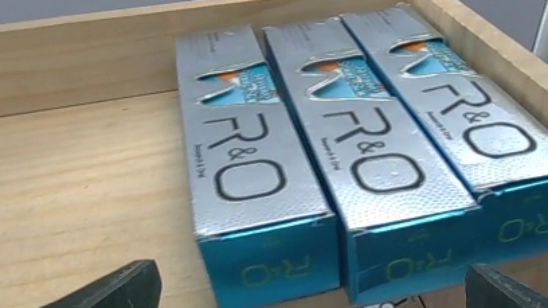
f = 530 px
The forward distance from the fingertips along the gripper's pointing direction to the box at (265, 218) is 0.03 metres.
